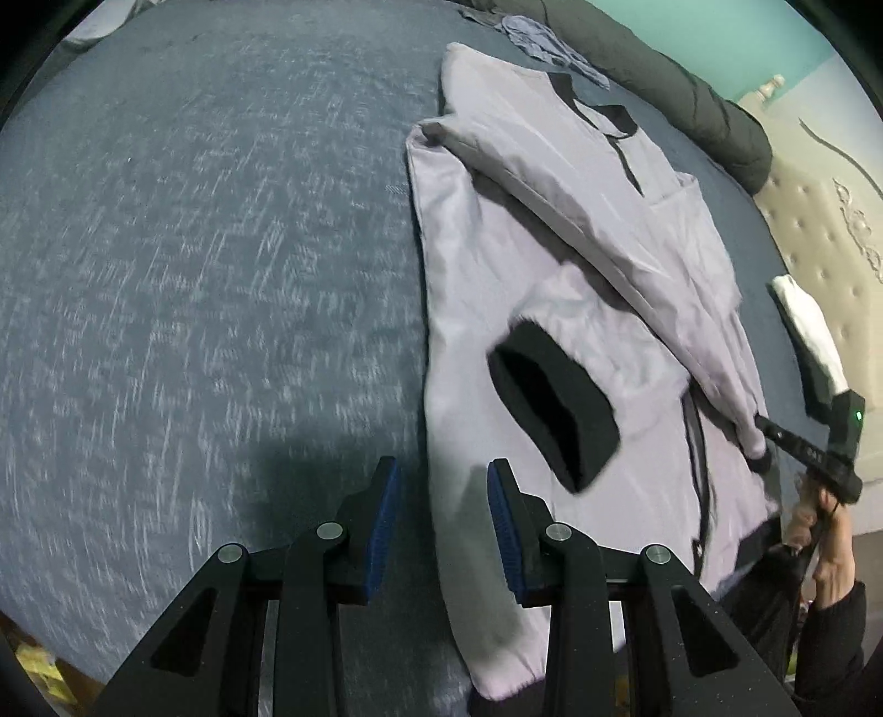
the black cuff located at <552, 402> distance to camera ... 18 centimeters
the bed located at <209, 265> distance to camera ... 15 centimeters
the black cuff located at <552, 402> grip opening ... 5 centimeters
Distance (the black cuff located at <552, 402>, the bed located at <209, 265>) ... 21 centimeters
